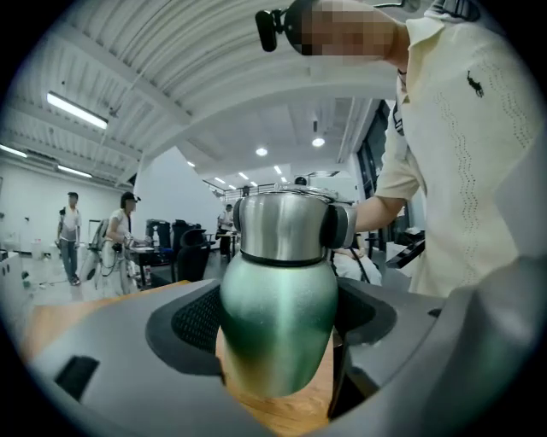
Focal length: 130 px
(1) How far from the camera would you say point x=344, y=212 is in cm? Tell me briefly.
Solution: 7.1 centimetres.
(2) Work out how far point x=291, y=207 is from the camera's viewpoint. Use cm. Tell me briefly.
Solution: Approximately 6.2 centimetres.
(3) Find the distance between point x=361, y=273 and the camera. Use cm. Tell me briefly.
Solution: Depth: 89.2 centimetres.
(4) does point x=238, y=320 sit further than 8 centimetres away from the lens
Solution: nope
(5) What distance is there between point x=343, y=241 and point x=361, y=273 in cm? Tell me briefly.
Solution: Approximately 114.4 centimetres.
